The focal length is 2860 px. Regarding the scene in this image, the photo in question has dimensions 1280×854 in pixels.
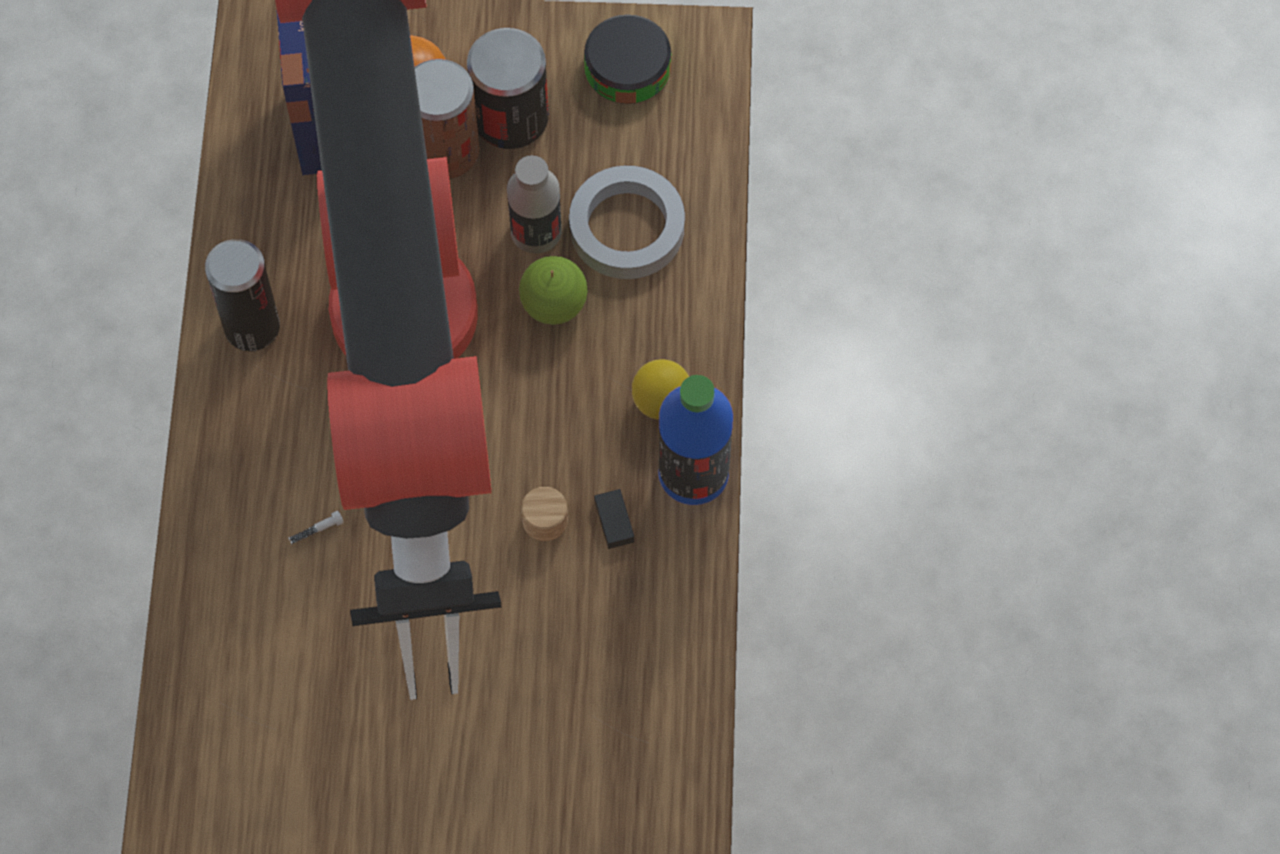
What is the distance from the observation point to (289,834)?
2.50 meters

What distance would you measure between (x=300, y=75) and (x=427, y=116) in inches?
4.89

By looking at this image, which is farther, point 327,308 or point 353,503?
point 327,308

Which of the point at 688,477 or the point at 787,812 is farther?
the point at 787,812

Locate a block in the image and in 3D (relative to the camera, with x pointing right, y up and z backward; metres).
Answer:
(614, 518), at (-0.023, -0.083, -2.600)

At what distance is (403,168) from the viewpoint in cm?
217.1

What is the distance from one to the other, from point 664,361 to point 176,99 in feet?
4.00

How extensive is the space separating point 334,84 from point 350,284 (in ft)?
0.50

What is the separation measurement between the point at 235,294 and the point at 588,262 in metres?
0.35

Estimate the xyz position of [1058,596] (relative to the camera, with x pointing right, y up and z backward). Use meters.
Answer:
(0.491, -0.199, -3.350)

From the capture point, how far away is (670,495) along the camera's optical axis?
2.62m

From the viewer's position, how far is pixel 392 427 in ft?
7.01

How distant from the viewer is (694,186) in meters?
2.75

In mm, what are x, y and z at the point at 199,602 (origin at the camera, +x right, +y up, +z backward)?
(-398, -159, -2582)

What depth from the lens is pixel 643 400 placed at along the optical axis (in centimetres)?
261.8

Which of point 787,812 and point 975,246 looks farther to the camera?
point 975,246

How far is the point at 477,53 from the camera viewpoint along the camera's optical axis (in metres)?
2.69

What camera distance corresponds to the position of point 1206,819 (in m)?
3.24
